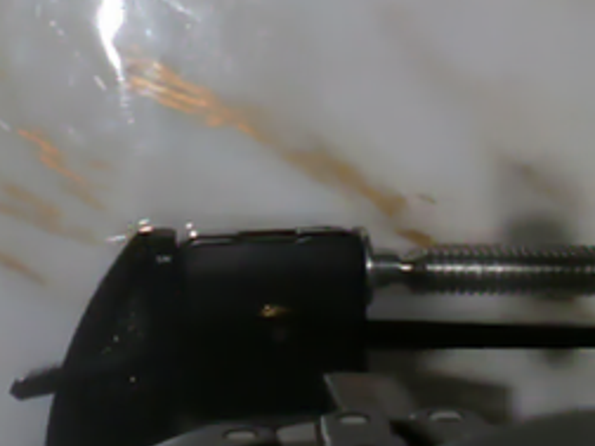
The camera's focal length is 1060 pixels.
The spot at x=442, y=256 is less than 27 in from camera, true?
Yes.

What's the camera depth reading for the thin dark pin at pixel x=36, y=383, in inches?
12.7 in.

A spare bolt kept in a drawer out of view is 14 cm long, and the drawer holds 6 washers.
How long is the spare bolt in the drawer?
14 cm

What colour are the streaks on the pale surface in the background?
The streaks are orange-brown.

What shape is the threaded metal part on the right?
It is a long, straight, round rod.

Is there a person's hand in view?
No, there isn't.

